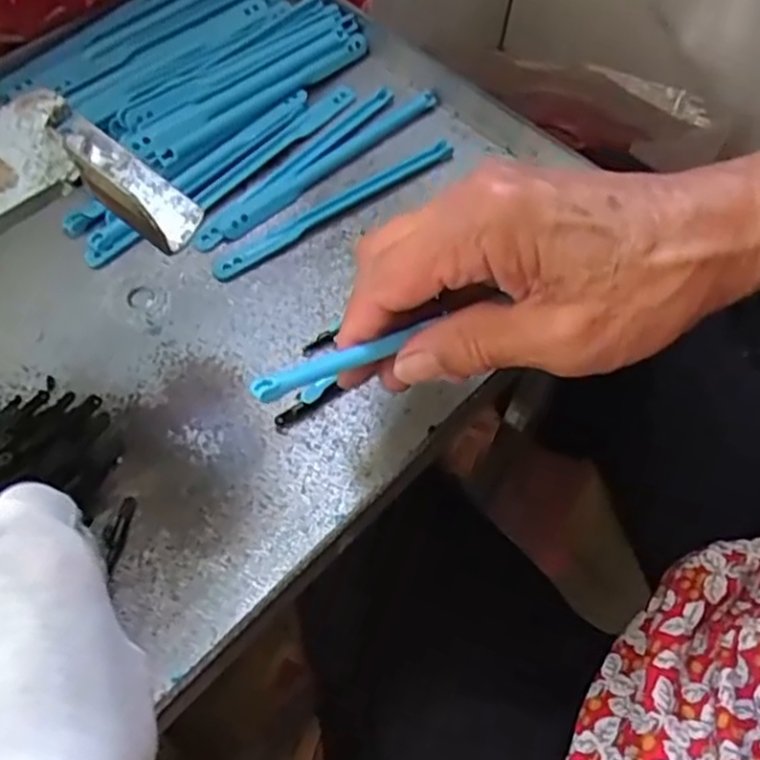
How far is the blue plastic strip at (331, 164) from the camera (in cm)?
39.7
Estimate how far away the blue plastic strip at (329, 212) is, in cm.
38.1
